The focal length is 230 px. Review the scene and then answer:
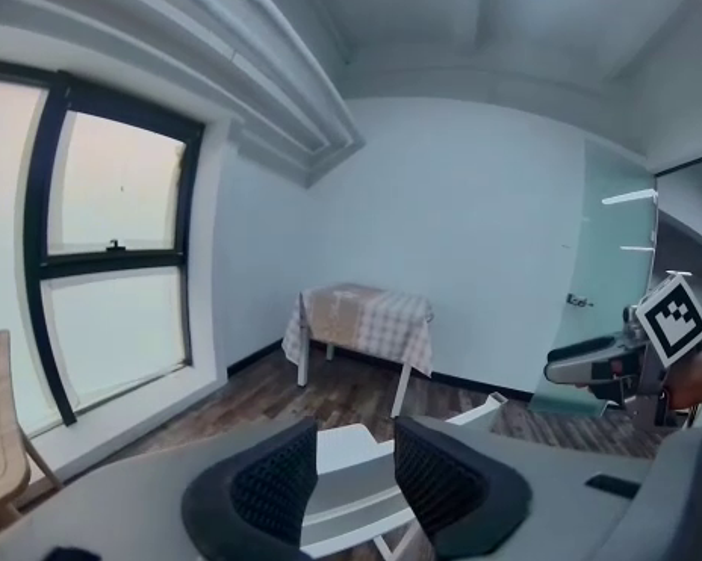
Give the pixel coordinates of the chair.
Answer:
[351, 481]

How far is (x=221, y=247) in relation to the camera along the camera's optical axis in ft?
4.28

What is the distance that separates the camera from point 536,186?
1.48 m

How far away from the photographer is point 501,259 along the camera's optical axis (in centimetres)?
163.0

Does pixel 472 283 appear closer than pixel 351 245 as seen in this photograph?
Yes

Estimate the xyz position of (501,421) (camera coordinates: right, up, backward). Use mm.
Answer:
(1140, -1042, -1329)

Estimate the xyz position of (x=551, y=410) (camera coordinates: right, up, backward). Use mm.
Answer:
(1761, -1097, -1394)

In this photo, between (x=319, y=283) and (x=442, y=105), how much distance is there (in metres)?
1.94

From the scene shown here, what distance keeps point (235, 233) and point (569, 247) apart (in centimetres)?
252.5

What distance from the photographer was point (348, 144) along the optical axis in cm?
195.3

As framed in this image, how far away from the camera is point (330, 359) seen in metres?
2.04

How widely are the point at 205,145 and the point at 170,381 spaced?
1525 mm

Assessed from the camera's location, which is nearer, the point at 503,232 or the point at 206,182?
the point at 206,182

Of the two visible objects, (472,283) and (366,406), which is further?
(472,283)

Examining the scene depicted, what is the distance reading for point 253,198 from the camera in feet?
5.02

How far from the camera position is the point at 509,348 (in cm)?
164.3

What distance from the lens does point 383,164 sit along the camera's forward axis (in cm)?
187.1

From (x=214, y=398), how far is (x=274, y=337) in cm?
83.6
